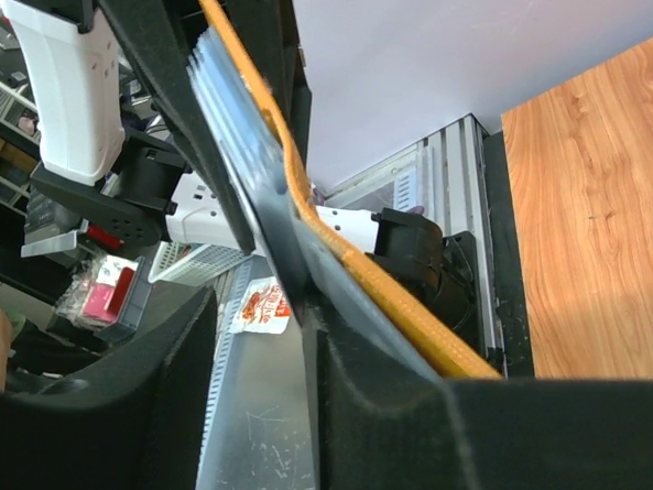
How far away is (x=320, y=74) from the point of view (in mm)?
668

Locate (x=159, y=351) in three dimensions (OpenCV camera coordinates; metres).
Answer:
(-0.032, 0.021, 0.089)

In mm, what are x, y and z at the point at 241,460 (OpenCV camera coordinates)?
(-117, 296, 645)

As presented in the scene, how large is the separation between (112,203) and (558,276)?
425mm

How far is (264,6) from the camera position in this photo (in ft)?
0.500

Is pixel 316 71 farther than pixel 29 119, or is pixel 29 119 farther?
pixel 29 119

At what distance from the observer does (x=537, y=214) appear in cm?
53.3

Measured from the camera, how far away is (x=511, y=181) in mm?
580

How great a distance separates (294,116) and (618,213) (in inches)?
15.49

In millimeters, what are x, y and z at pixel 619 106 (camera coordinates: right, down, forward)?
(311, -149, 532)

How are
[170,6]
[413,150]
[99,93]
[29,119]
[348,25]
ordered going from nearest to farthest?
[170,6] → [99,93] → [348,25] → [413,150] → [29,119]

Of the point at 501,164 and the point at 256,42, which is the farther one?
the point at 501,164

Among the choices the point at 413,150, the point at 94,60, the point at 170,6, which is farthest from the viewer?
the point at 413,150

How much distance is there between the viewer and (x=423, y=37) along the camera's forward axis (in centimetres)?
61.2

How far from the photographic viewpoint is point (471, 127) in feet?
2.235

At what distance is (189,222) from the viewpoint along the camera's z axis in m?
0.428

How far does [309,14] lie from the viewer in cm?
59.8

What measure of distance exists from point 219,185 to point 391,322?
3.67 inches

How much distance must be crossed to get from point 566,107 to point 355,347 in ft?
1.928

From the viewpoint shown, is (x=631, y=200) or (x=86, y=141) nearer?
(x=86, y=141)

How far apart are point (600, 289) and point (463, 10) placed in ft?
1.167

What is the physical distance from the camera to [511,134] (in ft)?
2.035
